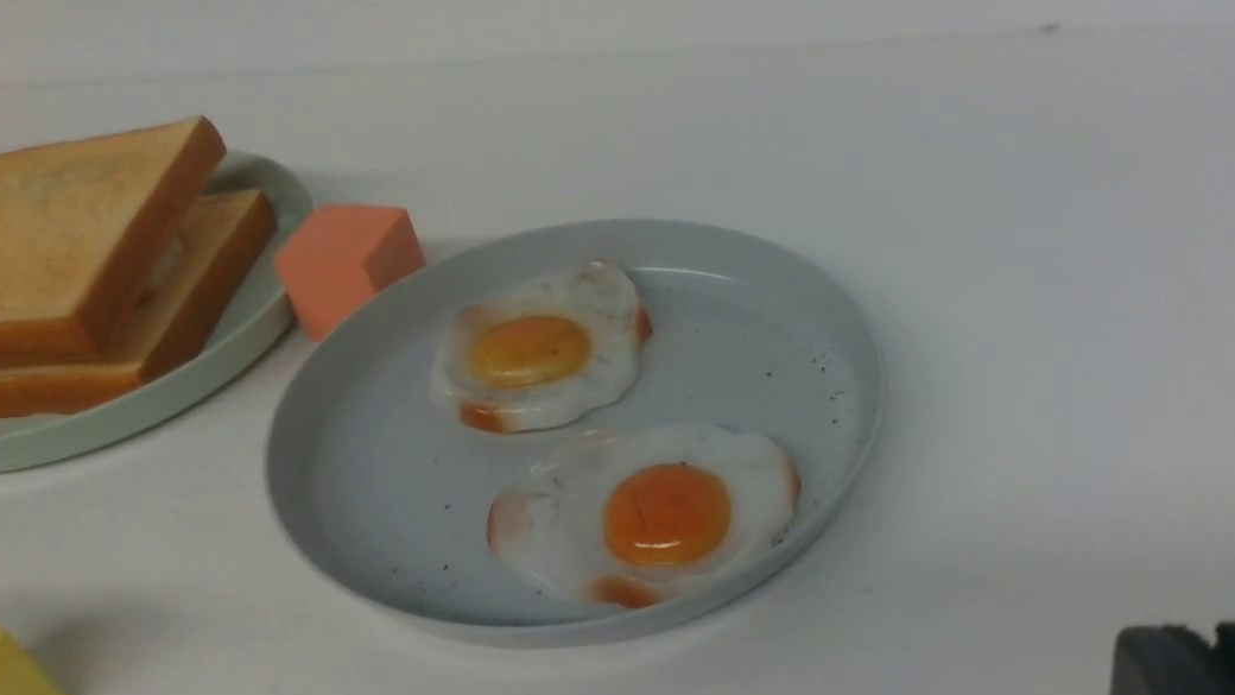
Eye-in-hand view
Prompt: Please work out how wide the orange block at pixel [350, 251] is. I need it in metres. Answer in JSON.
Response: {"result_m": 0.049}

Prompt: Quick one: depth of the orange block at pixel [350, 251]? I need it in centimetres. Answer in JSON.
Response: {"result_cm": 37.0}

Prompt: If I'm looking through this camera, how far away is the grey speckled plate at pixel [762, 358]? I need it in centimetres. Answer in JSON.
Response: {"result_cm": 36.8}

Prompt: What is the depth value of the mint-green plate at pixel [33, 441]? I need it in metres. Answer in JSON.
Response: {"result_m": 0.336}

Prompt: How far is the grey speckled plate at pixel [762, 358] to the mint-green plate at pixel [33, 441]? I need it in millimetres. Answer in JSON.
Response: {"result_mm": 231}

